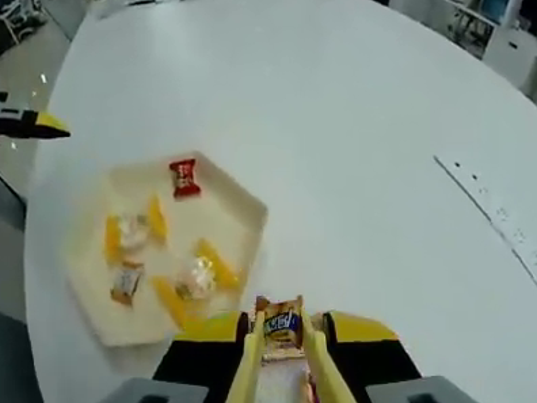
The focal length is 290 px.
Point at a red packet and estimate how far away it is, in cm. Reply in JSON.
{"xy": [186, 178], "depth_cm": 30.1}
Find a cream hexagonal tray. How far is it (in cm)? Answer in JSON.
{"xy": [229, 206], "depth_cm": 29.5}
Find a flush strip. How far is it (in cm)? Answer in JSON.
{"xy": [499, 227], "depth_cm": 31.5}
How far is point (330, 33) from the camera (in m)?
0.67
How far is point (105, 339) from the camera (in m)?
0.17
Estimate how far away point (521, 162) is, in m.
0.42
